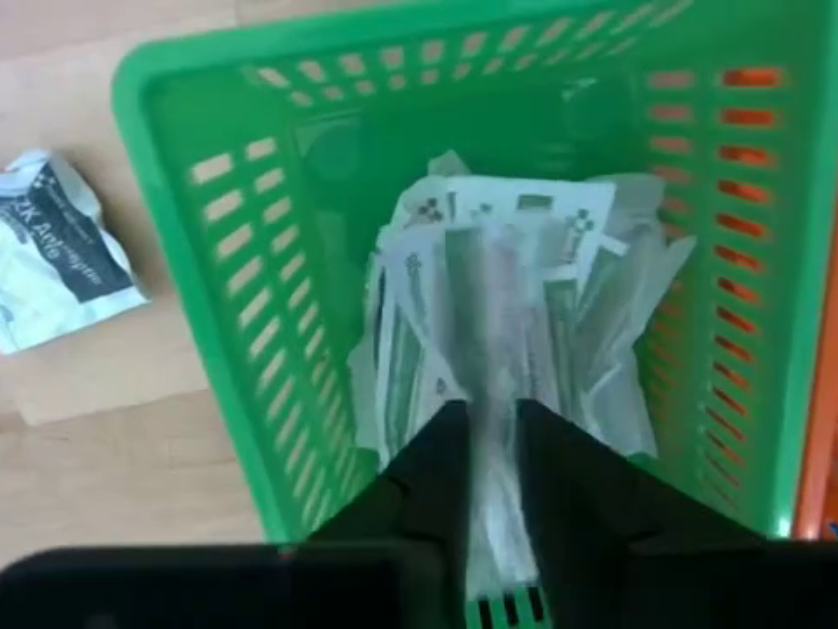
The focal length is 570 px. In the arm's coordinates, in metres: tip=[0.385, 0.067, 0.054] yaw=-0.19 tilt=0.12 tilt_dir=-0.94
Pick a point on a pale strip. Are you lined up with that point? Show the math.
Pale strip: at (487, 350)
Going straight down, the gripper lands at: (488, 418)
Error right in the image ≈ 0.001 m
Error up in the image ≈ 0.011 m
Image right, in the arm's axes = (cos(yaw), sin(yaw)) = (cos(-0.19), sin(-0.19)) = (0.982, -0.189)
Image up, in the arm's axes = (-sin(yaw), cos(yaw)) = (0.189, 0.982)
Move = error right × image right + error up × image up = 0.001 × (0.982, -0.189) + 0.011 × (0.189, 0.982) = (0.003, 0.011) m
Target = tip + move = (0.385, 0.067) + (0.003, 0.011) = (0.388, 0.078) m
Distance to move = √(0.003² + 0.011²) = 0.011 m
Lined up (within 0.02 m)? 0.011 < 0.02, so yes
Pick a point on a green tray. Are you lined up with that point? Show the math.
Green tray: at (222, 278)
Going straight down, the gripper lands at: (488, 418)
Error right in the image ≈ -0.048 m
Error up in the image ≈ 0.027 m
Image right, in the arm's axes = (cos(yaw), sin(yaw)) = (cos(-0.19), sin(-0.19)) = (0.982, -0.189)
Image up, in the arm's axes = (-sin(yaw), cos(yaw)) = (0.189, 0.982)
Move = error right × image right + error up × image up = -0.048 × (0.982, -0.189) + 0.027 × (0.189, 0.982) = (-0.042, 0.036) m
Target = tip + move = (0.385, 0.067) + (-0.042, 0.036) = (0.343, 0.103) m
Distance to move = √((-0.042)² + 0.036²) = 0.055 m
Lined up (within 0.02 m)? 0.055 ≥ 0.02, so no
